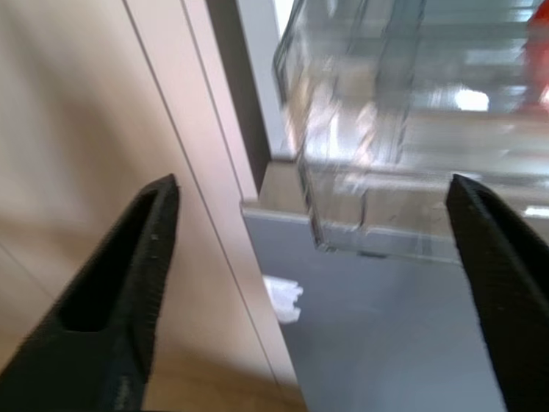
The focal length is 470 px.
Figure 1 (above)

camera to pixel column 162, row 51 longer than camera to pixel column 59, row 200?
No

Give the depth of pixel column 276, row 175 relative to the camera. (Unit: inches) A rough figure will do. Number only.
16

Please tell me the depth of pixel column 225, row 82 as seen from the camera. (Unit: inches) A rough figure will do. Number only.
16

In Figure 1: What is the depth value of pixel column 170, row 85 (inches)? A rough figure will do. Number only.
17

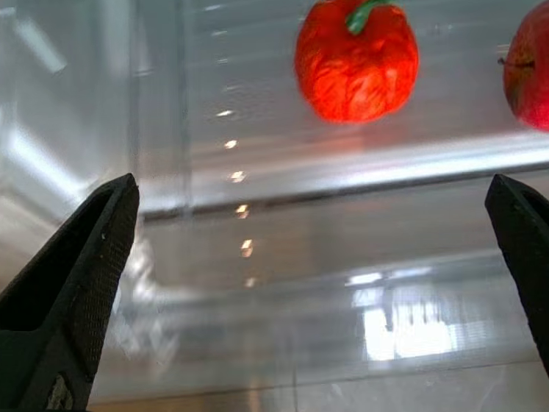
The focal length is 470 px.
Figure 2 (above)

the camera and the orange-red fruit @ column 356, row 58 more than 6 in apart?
Yes

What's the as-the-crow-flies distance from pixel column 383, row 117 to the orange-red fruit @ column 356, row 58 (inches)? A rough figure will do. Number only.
2

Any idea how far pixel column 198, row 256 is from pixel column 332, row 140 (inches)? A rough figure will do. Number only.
5

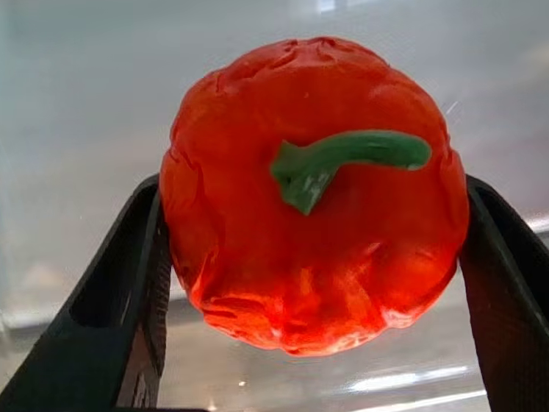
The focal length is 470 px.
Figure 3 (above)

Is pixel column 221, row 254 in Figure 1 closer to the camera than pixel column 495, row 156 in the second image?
No

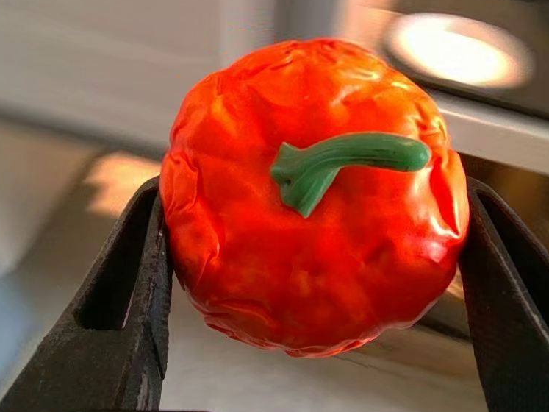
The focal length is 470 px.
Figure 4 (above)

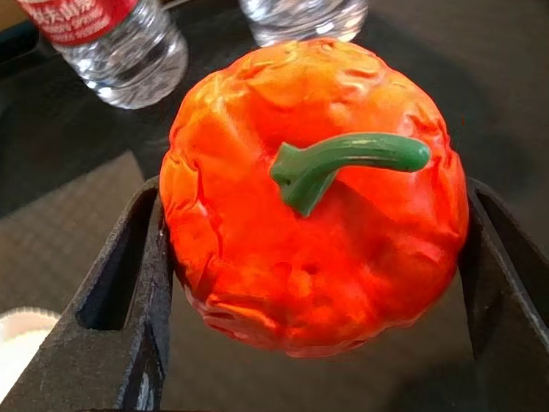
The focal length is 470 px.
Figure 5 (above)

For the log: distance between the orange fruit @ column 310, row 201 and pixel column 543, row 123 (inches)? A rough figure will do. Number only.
7

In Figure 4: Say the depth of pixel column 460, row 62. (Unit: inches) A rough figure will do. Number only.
17

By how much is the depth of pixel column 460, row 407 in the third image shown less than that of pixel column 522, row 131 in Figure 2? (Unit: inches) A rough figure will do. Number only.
4

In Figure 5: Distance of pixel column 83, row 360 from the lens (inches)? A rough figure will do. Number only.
3

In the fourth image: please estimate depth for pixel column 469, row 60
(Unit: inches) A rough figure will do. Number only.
17

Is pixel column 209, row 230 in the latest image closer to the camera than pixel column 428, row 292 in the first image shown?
Yes

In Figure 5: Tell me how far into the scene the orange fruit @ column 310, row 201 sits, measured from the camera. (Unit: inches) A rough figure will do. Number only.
3

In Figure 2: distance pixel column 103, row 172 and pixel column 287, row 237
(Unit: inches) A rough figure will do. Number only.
5

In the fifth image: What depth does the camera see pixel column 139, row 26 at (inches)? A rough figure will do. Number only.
11

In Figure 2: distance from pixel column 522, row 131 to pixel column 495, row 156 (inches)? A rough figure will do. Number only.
1

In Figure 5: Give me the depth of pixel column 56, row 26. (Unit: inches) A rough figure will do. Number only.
10

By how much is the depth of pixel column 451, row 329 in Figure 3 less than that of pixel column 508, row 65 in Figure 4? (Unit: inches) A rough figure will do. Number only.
9

